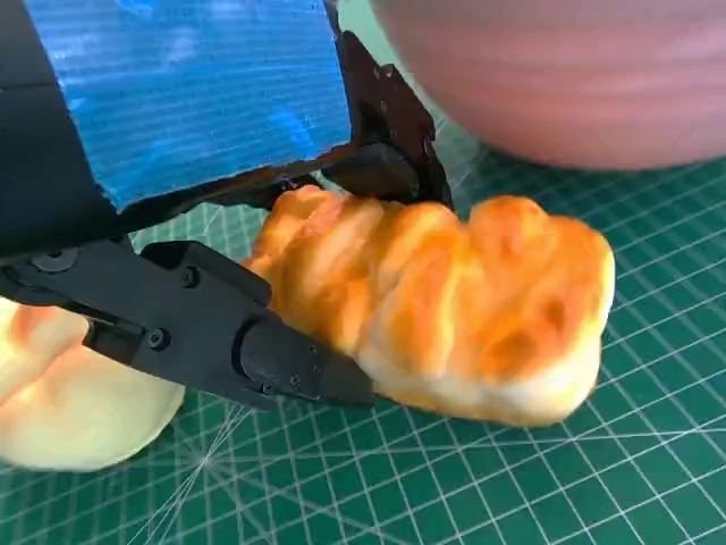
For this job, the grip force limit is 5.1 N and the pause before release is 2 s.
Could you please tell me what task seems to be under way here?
Gripping a bread-like item
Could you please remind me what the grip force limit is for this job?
5.1 N
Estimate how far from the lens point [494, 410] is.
about 11.8 cm
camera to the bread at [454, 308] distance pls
about 12.1 cm
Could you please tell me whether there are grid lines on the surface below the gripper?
Yes, the surface has a pattern of grid lines.
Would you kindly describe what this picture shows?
A black gripper with a blue patch holds a golden-brown, bread-like item over a green gridded mat, with a rounded pink object behind it and another pale, bread-like item at the left.
